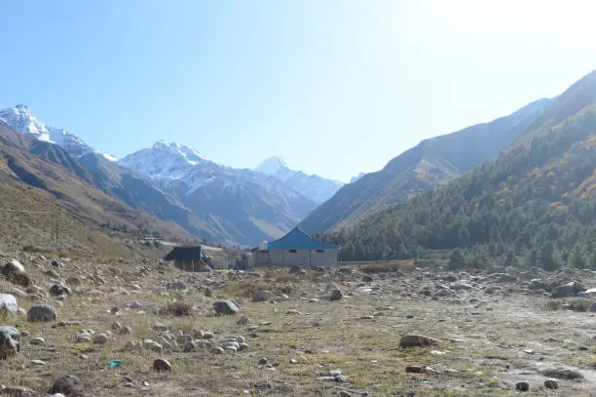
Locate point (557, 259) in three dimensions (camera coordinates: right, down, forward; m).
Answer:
(21.66, 5.12, 40.78)

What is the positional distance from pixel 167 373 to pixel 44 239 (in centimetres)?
4403

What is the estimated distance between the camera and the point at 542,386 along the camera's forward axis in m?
6.18

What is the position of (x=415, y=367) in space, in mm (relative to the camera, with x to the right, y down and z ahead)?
(1675, 2405, 6977)

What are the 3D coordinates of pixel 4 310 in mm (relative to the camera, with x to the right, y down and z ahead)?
(-5764, 2199, 9594)

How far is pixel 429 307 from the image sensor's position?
1612cm

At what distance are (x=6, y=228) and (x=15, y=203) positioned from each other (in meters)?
18.8

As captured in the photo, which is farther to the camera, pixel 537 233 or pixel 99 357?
pixel 537 233

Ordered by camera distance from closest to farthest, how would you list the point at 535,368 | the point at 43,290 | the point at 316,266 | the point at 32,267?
the point at 535,368 → the point at 43,290 → the point at 32,267 → the point at 316,266

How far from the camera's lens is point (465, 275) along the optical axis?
106 ft

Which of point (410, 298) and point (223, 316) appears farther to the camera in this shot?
point (410, 298)

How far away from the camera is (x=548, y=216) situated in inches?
2571

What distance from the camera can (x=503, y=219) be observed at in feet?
231

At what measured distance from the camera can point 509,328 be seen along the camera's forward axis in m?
11.4

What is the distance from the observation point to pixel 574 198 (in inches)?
2953

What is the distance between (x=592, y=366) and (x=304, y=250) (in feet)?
167

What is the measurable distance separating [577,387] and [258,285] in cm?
1759

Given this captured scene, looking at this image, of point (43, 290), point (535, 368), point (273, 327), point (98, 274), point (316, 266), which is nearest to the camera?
point (535, 368)

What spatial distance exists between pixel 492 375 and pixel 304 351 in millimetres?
3096

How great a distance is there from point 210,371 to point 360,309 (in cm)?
909

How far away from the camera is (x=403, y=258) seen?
66500mm

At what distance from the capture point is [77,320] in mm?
10414

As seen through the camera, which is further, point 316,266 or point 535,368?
point 316,266
